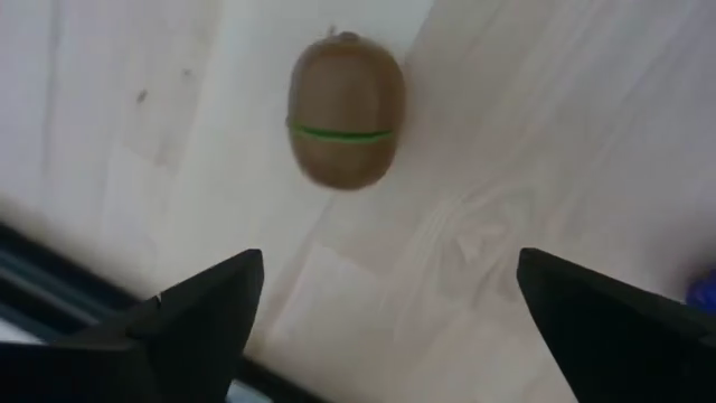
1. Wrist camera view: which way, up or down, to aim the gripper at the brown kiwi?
up
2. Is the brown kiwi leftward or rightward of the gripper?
left
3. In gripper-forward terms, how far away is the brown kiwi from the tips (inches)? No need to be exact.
around 2 inches
